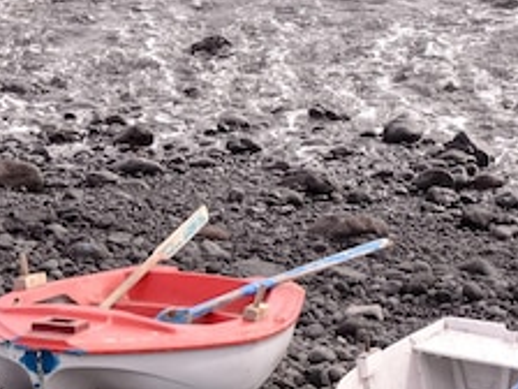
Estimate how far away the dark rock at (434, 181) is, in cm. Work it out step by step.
Endpoints: (413, 184), (454, 179)
Physical size ~ 37.2 cm
Size in pixels = sqrt((454 - 413)**2 + (184 - 179)**2) = 41 px
Focal length ~ 1970 px
Depth = focal length * physical size / size in pixels = 1970 * 37.2 / 41 = 1787.4 cm
